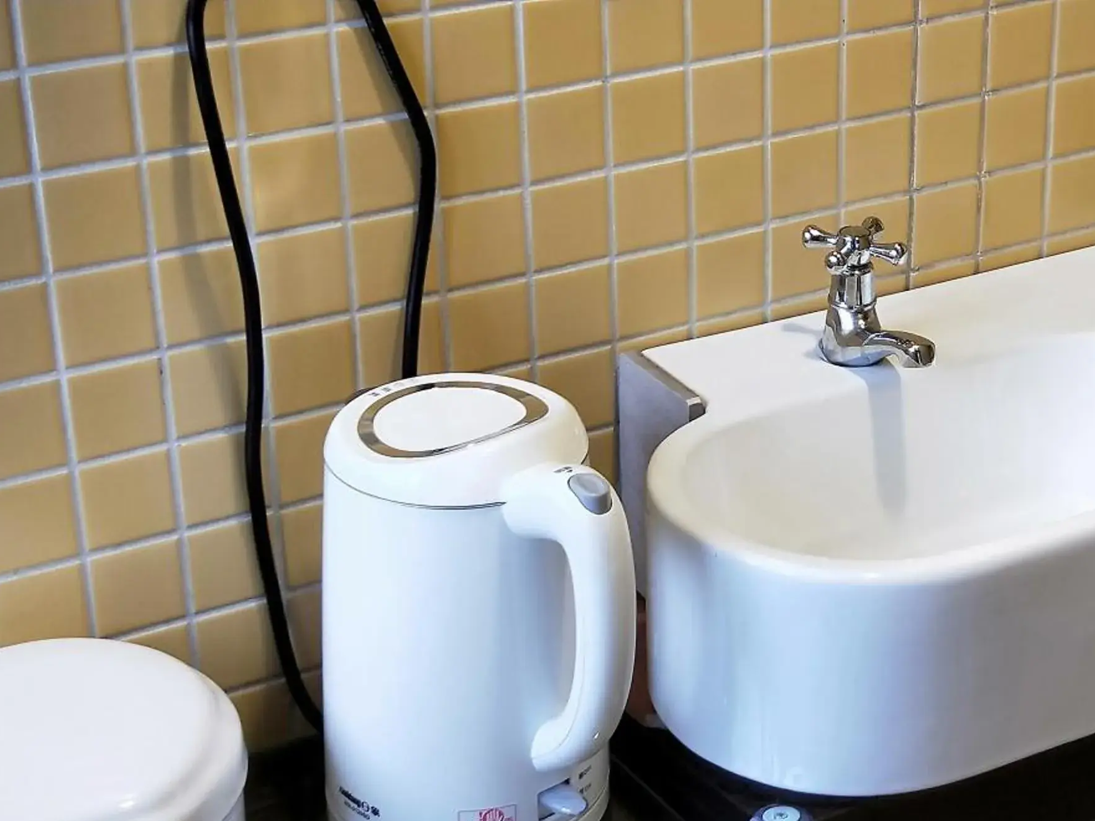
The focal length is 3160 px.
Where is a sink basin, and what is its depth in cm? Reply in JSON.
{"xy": [1023, 515], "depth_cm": 185.2}
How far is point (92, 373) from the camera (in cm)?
159.9
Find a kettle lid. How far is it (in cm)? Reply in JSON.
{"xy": [450, 439], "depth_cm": 154.4}
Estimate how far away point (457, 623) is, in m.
1.546
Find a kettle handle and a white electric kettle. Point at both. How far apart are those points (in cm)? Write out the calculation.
Kettle handle: at (596, 601), depth ≈ 151.5 cm
White electric kettle: at (471, 627), depth ≈ 154.9 cm
Difference in the image plane ≈ 6.6 cm
Depth difference = 154.9 − 151.5 = 3.4 cm
Total distance = √(difference in the image plane² + depth difference²) = √(6.6² + 3.4²) = 7.4 cm
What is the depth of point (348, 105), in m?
1.629
